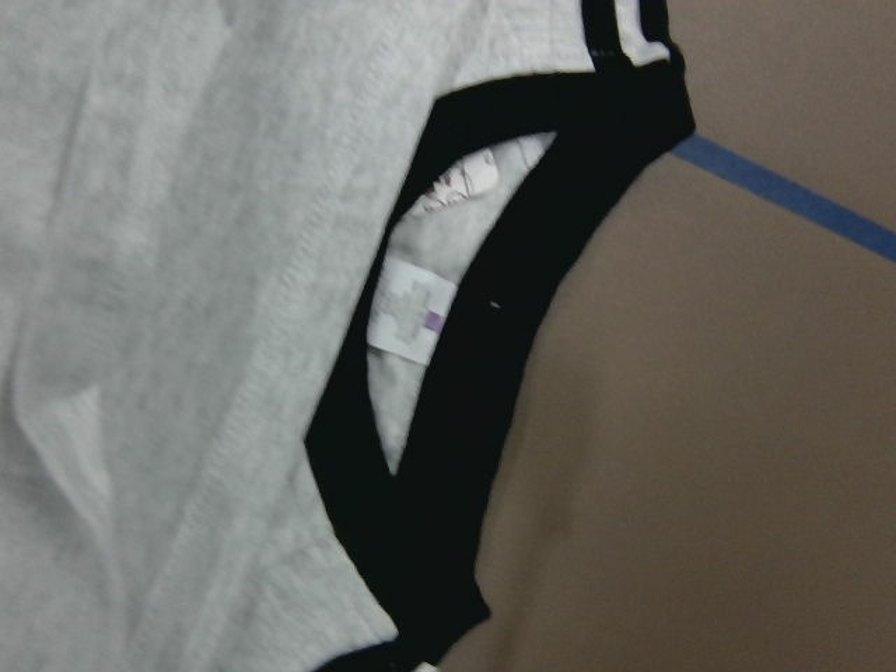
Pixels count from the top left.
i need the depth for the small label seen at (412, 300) 18.8cm.
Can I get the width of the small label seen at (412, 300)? 2.1cm.
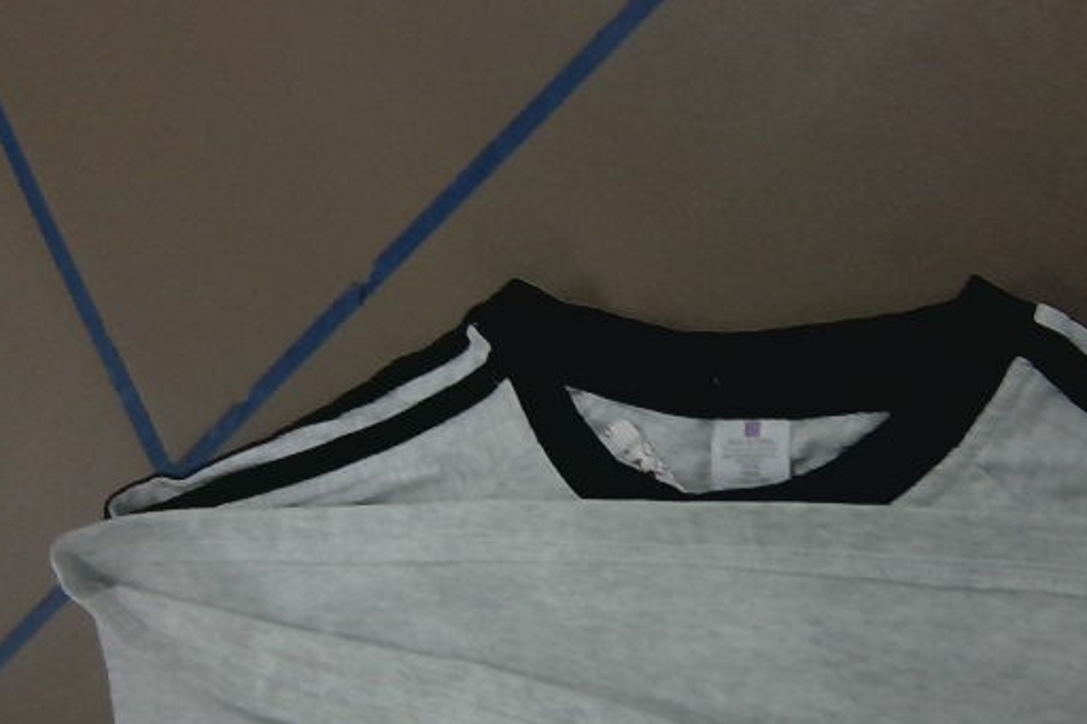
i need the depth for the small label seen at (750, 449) 31.2cm.
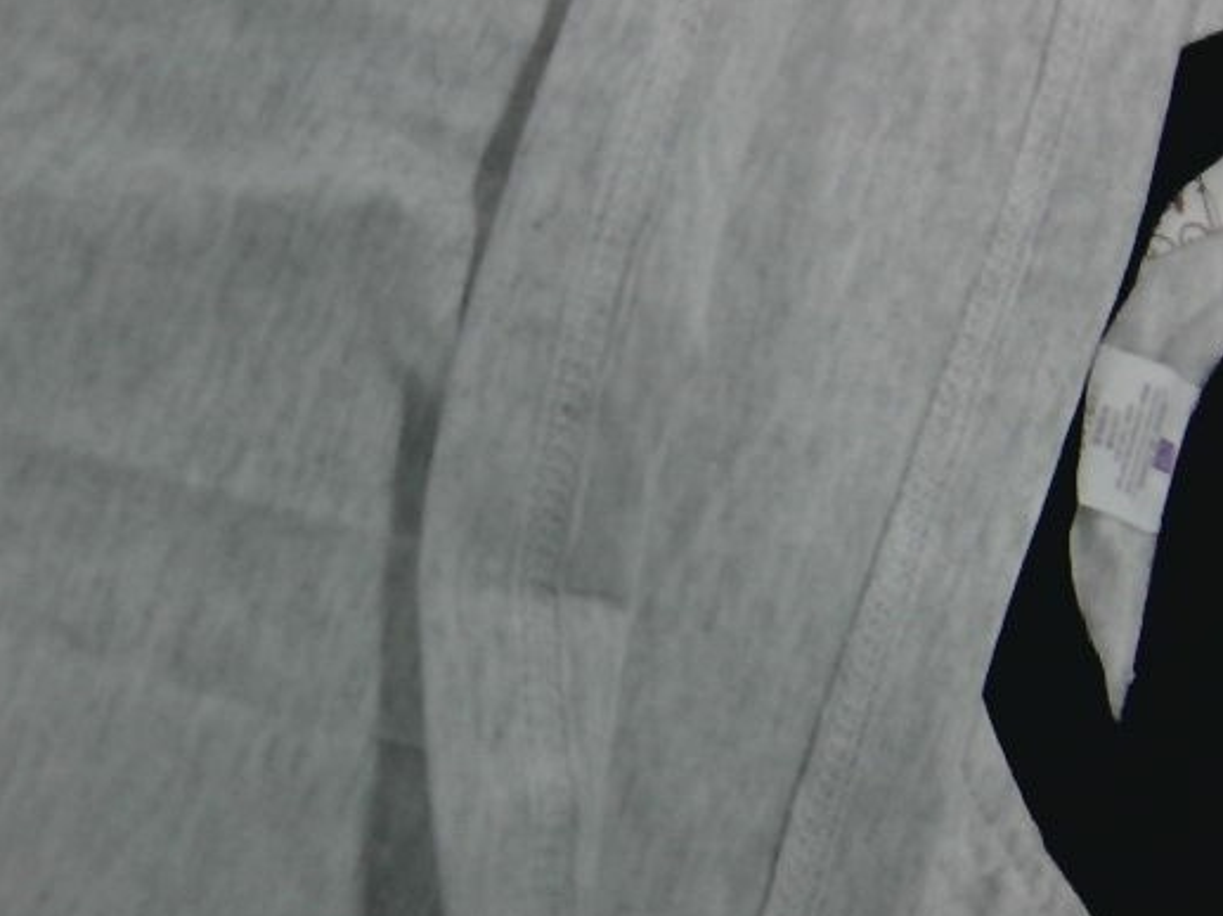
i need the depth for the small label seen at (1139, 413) 17.6cm.
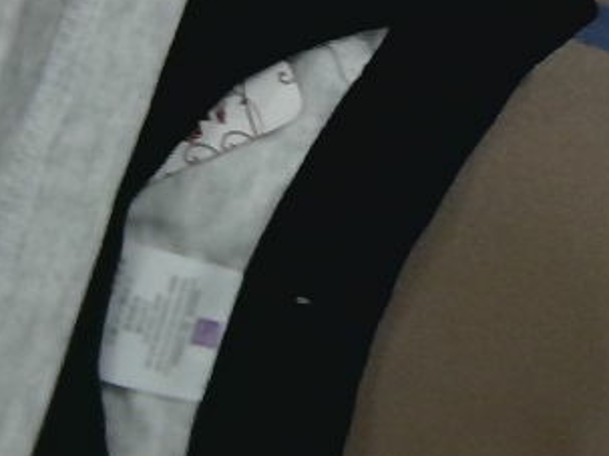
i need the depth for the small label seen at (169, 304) 17.4cm.
